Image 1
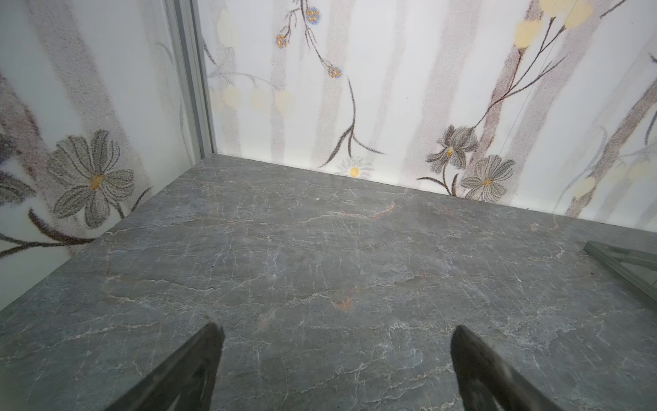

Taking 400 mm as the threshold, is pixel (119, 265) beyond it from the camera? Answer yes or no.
no

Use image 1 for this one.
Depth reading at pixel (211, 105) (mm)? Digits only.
440

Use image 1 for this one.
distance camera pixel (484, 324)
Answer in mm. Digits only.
235

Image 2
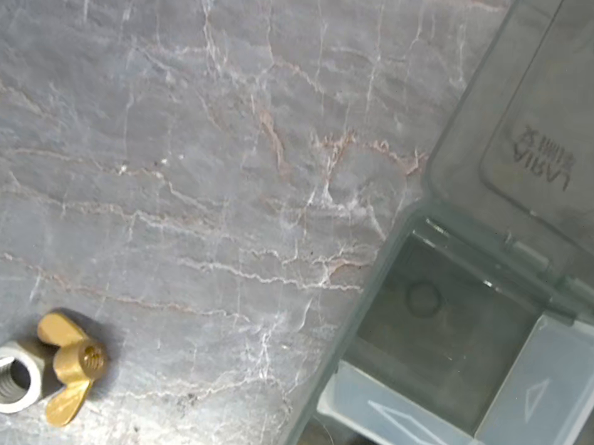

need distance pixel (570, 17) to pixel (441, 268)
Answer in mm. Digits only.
113

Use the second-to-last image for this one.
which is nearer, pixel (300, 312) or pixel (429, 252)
pixel (300, 312)

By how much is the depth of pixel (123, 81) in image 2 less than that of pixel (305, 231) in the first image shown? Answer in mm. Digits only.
113

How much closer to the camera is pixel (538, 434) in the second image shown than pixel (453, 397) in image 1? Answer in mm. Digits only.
55

